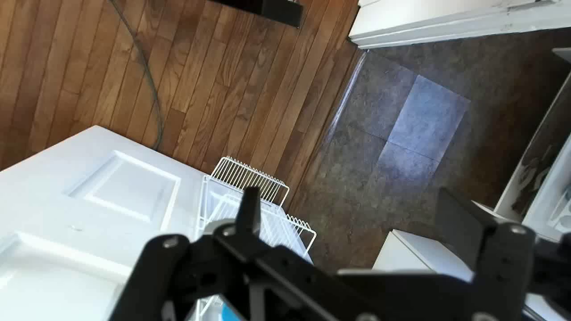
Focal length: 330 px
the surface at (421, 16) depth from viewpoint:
76.8 cm
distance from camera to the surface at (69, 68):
112.2 cm
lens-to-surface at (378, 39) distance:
104.9 cm
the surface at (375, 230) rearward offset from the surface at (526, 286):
140.0 cm
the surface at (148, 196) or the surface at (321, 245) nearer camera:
The surface at (148, 196)
